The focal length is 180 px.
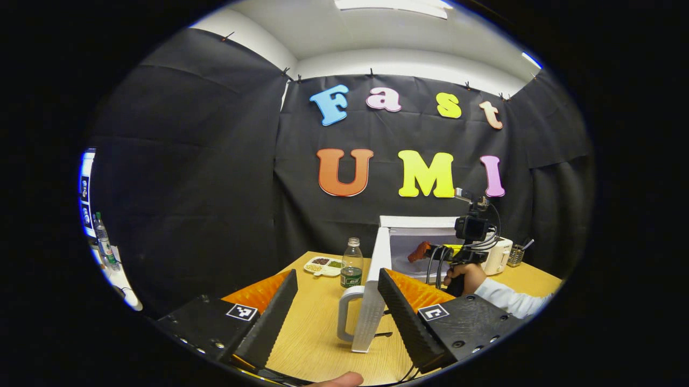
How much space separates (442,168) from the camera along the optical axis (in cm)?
83.7

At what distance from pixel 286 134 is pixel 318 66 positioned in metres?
0.766

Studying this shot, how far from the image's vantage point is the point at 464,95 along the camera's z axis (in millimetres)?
797

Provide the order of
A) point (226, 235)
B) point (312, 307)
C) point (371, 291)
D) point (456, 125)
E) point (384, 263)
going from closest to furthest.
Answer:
point (371, 291) → point (384, 263) → point (312, 307) → point (226, 235) → point (456, 125)

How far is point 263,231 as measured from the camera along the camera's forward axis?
80.6 centimetres

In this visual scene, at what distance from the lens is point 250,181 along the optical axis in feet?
2.431

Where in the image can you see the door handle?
[344,314]

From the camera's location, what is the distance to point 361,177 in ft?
2.928

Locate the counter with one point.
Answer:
[318, 333]

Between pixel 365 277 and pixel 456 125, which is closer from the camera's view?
pixel 365 277

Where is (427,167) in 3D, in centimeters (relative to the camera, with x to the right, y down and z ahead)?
(46.5, -17.5, 85.4)

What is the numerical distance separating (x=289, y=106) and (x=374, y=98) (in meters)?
0.547

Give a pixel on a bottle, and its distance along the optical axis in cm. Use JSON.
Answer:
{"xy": [352, 263], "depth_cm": 40.7}

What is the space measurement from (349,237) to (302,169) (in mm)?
487

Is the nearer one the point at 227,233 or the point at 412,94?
the point at 227,233

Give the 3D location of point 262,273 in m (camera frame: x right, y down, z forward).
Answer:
(-0.430, 0.476, 0.767)

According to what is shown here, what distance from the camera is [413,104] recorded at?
2.886 ft

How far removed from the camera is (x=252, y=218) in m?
0.748

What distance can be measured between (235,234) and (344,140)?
2.594ft

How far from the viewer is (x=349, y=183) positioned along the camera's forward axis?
2.936 feet
